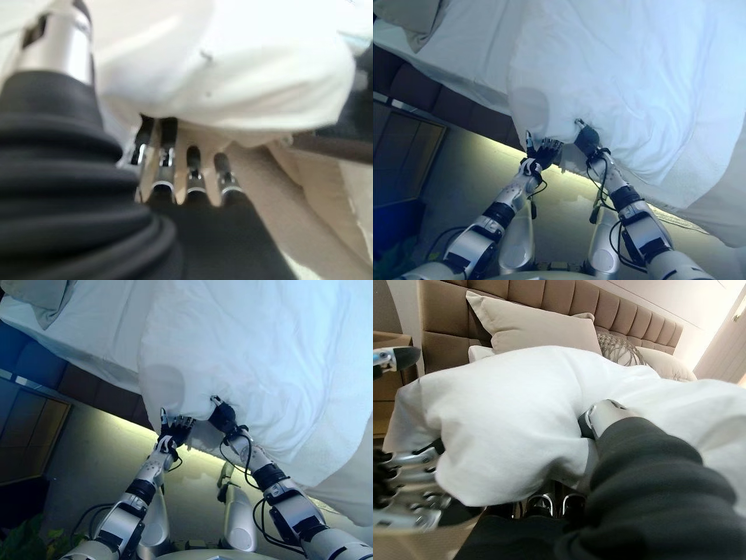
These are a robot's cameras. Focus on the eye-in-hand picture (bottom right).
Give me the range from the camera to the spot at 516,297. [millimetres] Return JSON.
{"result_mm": 867}
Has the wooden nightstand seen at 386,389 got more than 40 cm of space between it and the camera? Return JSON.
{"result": true}
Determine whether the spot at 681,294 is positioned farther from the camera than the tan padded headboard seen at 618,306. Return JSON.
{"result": true}
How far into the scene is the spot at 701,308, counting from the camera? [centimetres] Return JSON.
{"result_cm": 160.3}
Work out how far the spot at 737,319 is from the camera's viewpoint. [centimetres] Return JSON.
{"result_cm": 176.9}
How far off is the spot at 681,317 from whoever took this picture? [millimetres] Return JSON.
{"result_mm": 1564}
